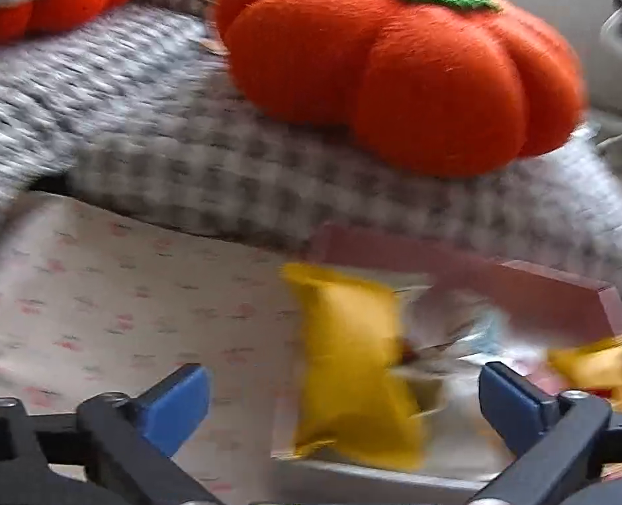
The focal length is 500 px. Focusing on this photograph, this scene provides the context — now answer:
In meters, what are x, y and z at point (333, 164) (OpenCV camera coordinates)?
(0.017, -0.068, 0.374)

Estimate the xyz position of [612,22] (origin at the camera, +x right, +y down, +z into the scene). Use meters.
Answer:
(1.014, -0.791, 1.312)

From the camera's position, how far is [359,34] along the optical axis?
0.33 metres

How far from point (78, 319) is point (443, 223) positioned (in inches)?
10.87

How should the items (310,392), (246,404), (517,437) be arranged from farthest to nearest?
(246,404) → (310,392) → (517,437)

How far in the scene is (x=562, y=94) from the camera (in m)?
0.35

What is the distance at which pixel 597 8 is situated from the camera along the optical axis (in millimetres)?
1626

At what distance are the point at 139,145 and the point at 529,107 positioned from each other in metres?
0.30

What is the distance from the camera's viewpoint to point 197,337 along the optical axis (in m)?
0.31

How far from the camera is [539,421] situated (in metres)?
0.09

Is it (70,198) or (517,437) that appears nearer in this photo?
(517,437)

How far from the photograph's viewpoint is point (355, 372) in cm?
22.9

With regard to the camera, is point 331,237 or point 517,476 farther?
point 331,237

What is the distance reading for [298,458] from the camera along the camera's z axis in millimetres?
214

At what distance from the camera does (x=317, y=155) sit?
0.38m

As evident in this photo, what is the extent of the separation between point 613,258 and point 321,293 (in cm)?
29.2

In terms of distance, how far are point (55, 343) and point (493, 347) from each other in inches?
10.96
